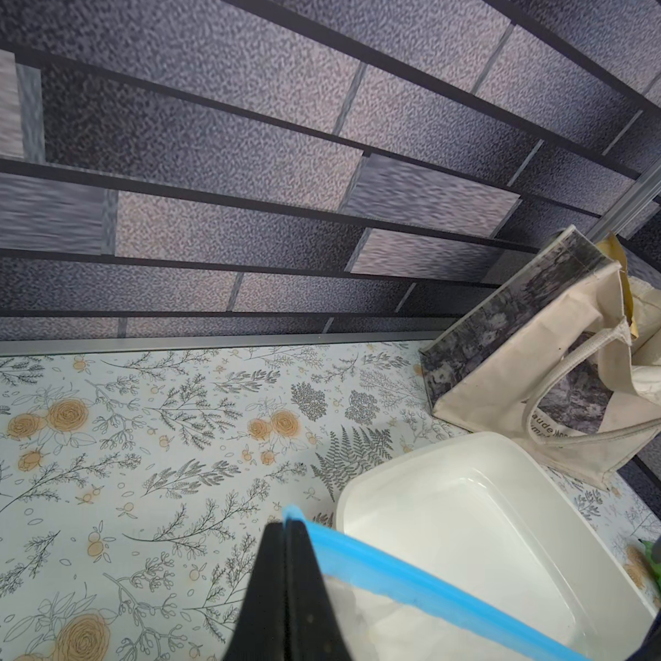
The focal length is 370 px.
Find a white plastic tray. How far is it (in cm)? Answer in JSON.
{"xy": [462, 505], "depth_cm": 52.2}
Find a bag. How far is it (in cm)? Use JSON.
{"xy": [539, 370], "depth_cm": 54.0}
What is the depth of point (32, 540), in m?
0.329
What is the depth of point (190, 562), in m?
0.361
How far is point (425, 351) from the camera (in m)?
0.727
